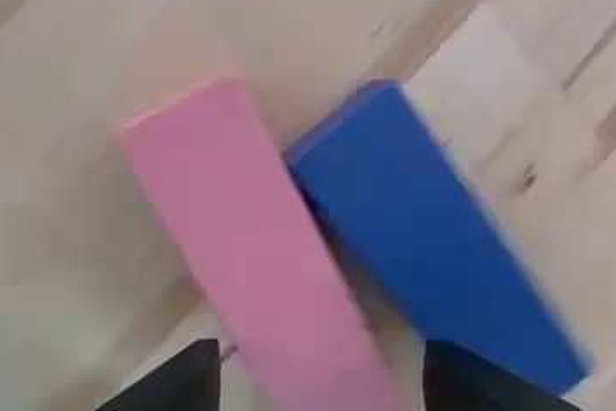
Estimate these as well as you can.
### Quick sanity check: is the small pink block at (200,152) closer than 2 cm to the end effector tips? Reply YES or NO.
NO.

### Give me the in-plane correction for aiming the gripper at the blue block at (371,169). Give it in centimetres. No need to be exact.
Right 1 cm; up 4 cm.

